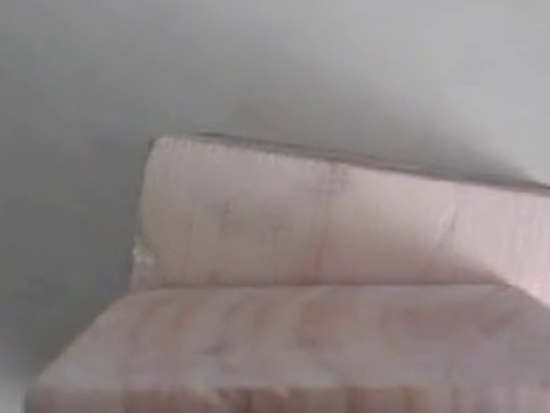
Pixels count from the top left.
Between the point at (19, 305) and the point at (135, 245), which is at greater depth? The point at (19, 305)
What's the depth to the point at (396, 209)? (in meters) 0.147 meters
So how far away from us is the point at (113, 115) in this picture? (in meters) 0.229 meters
